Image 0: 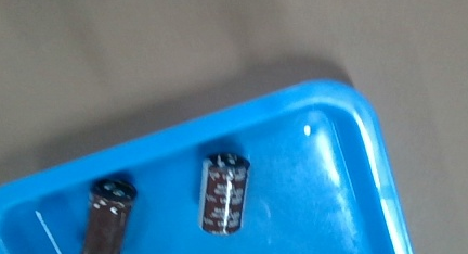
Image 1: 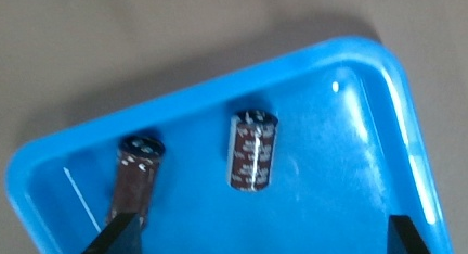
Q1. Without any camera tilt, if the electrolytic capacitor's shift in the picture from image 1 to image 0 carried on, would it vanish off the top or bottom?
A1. Bottom.

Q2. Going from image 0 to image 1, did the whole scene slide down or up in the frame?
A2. Up.

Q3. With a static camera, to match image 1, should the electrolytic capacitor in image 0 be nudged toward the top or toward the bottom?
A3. Toward the top.

